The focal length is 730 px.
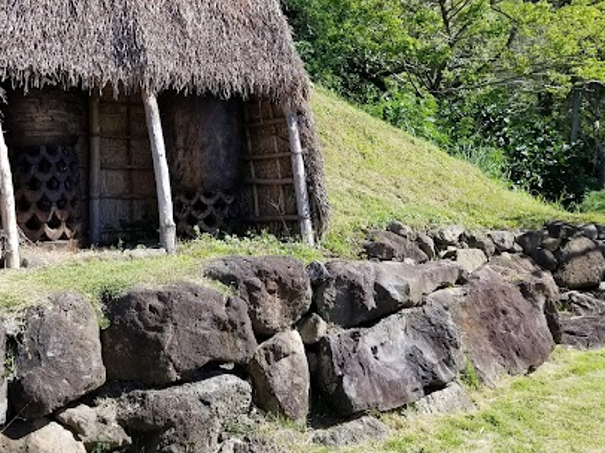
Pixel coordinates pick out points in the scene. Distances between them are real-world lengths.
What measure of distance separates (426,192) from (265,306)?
659cm

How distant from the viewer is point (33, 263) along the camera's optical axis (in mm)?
6435

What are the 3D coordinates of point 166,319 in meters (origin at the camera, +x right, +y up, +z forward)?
(-0.96, -0.65, 5.13)

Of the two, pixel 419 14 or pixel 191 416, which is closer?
pixel 191 416

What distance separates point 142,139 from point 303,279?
3.28 meters

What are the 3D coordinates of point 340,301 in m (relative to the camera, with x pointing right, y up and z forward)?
(0.33, -0.66, 6.57)

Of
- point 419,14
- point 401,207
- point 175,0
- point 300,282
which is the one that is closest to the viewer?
point 300,282

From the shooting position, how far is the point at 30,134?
25.1ft

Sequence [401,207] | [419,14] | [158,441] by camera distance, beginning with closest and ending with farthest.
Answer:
[158,441]
[401,207]
[419,14]

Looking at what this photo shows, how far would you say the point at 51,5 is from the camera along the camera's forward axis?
22.9 ft

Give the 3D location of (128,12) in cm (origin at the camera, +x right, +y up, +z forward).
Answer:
(-180, 223, 742)

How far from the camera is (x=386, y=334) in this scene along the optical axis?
263 inches

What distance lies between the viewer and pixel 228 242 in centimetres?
781

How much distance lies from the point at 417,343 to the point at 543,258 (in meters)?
5.00

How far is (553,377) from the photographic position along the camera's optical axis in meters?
7.89

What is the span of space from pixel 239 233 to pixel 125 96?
2182mm

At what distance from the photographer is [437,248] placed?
988 cm

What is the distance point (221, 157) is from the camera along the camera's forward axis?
8.96m

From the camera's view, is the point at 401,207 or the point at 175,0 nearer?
the point at 175,0

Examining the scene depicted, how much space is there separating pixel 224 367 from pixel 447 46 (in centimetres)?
1370

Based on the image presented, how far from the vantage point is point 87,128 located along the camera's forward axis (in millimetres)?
8175

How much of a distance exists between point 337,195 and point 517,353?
11.5 ft

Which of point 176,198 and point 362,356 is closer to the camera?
point 362,356
